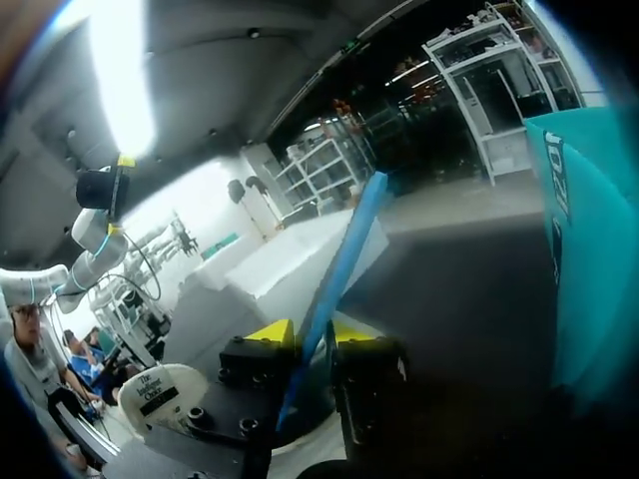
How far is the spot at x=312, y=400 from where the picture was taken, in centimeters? 18.1 cm
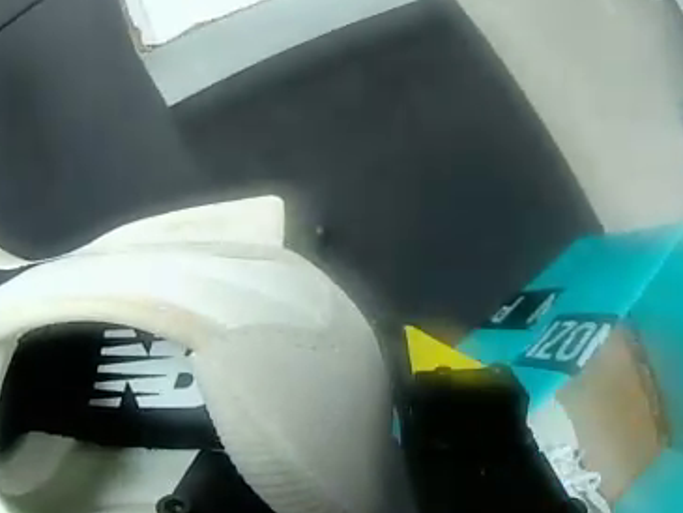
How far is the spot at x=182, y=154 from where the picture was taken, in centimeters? 33.3 cm
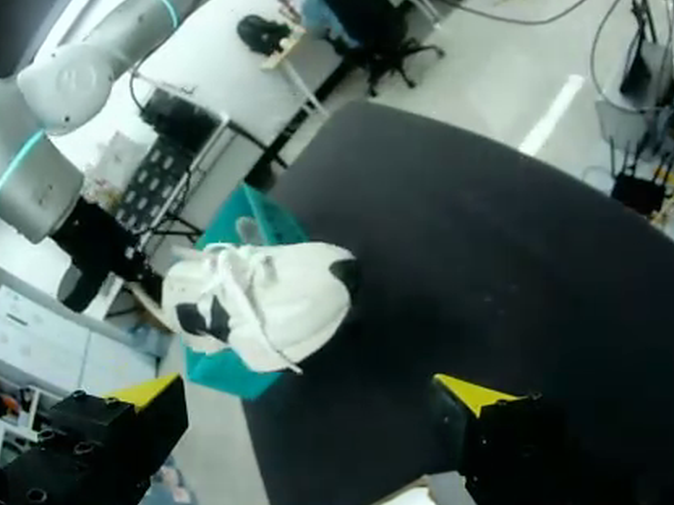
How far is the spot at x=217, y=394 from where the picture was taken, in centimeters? 211.1 cm
